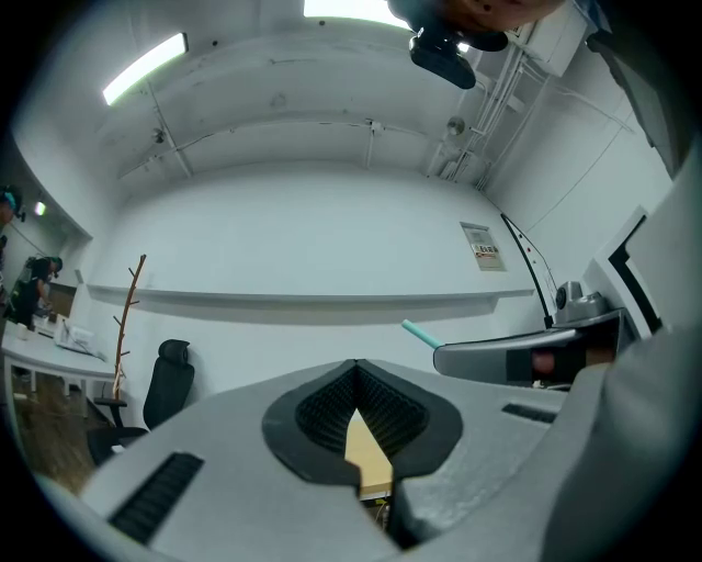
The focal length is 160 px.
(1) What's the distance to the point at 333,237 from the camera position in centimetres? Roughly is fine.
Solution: ~117cm
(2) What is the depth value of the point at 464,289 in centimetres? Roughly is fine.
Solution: ~111cm
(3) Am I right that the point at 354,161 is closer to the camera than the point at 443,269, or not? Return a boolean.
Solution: False
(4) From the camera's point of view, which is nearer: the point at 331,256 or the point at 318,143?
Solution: The point at 331,256
